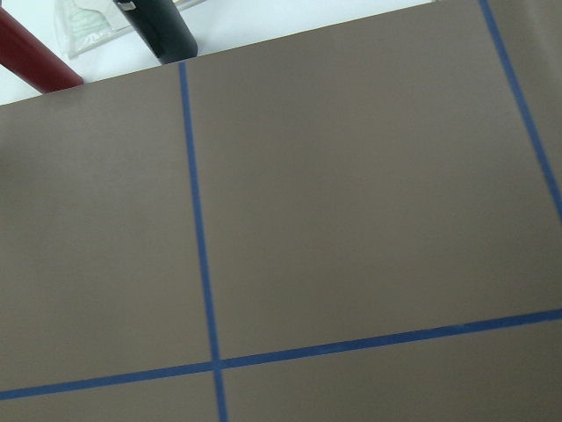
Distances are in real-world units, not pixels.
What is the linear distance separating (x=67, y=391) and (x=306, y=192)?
0.351 meters

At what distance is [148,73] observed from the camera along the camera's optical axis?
543 millimetres

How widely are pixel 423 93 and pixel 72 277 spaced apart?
0.470 metres

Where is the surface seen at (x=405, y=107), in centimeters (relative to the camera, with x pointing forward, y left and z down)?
(47.7, -14.5, -12.3)

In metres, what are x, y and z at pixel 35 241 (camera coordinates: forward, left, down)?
(0.509, 0.307, 0.035)

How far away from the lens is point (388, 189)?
45.8cm

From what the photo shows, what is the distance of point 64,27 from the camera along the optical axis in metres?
0.647

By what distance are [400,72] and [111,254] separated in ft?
1.342

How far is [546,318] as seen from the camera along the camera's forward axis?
1.312ft

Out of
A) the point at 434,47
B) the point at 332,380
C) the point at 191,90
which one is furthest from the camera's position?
the point at 191,90

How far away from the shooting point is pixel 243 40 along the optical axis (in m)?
0.574

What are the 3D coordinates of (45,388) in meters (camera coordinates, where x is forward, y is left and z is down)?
(0.464, 0.270, 0.199)

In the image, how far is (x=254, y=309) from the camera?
447 mm

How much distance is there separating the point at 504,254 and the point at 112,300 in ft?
1.423

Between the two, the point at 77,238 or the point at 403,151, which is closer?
the point at 403,151

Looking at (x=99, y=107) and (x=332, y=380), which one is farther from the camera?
(x=99, y=107)

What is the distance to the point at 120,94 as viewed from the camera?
54.4cm

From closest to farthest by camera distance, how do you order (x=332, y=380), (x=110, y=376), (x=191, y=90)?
1. (x=332, y=380)
2. (x=110, y=376)
3. (x=191, y=90)

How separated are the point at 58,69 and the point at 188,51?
0.174m

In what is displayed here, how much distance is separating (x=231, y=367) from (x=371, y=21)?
44.3 cm

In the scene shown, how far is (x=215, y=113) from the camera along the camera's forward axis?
512mm

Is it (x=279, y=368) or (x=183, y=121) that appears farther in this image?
(x=183, y=121)

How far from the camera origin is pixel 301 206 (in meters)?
0.468
